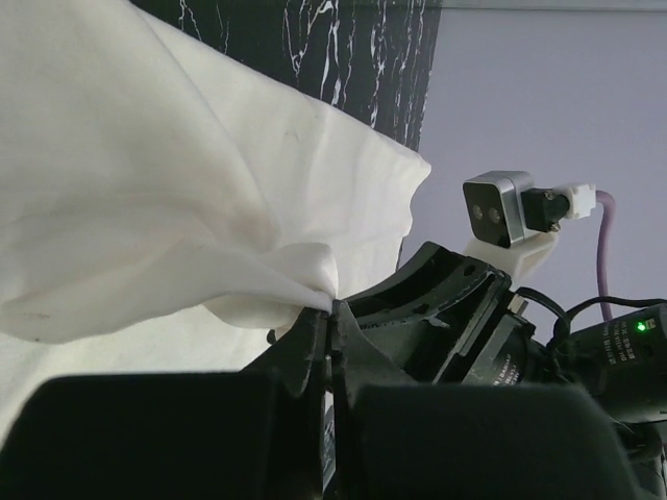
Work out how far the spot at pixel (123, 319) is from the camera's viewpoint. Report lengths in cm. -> Roughly 17.2 centimetres
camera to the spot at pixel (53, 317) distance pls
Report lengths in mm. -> Roughly 148 millimetres
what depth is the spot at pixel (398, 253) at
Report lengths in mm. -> Roughly 707 millimetres
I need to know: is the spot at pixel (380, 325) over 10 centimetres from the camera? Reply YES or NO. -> YES
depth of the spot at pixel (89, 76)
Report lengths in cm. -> Roughly 14.1 centimetres
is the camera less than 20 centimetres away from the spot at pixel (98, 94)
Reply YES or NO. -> YES
